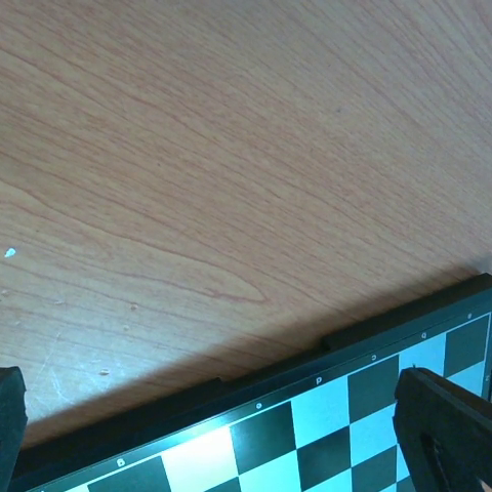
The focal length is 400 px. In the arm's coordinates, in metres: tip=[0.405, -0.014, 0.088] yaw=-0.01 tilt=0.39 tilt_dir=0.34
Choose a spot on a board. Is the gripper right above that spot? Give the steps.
Board: pixel (310, 427)
Spot straight below the gripper: (143, 282)
Error right in the image ~ 0.075 m
Error up in the image ~ -0.081 m
Image right, in the arm's axes = (cos(yaw), sin(yaw)) = (cos(-0.01), sin(-0.01)) = (1.000, -0.010)
Image up, in the arm's axes = (-sin(yaw), cos(yaw)) = (0.010, 1.000)
Move = error right * image right + error up * image up = 0.075 * (1.000, -0.010) + (-0.081) * (0.010, 1.000) = (0.074, -0.082) m
Target = tip + move = (0.405, -0.014) + (0.074, -0.082) = (0.479, -0.096) m
Length of the move = sqrt(0.074**2 + (-0.082)**2) = 0.110 m
Lined up (within 0.02 m)? 0.110 >= 0.02, so no
